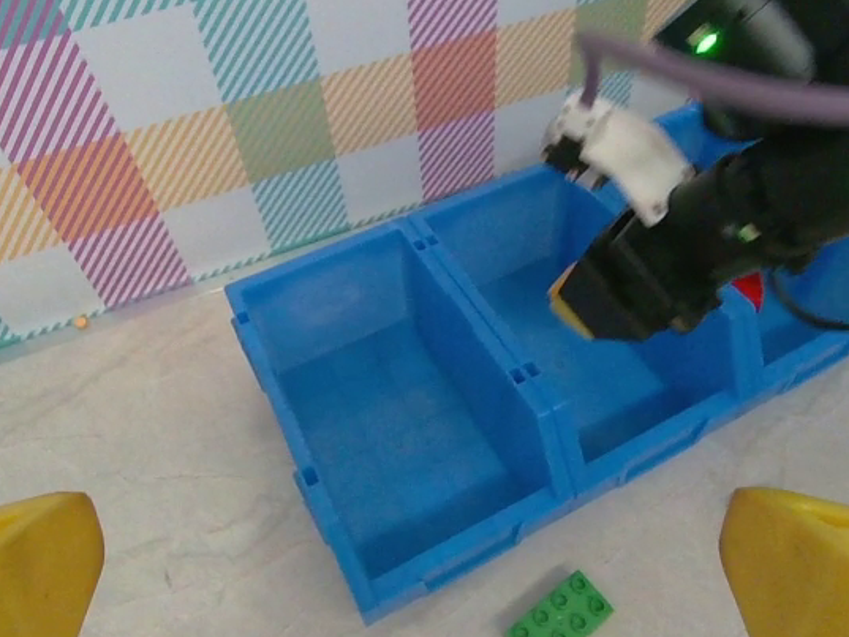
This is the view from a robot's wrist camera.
how much do i slide the jaws over and up or down so they're lined up on the green lego near [558, 636]
Measure in m.
0.095 metres right; 0.286 metres down
Is the brick near [566, 305] less than 0.7 metres from where the fingers end? (Y/N)
Y
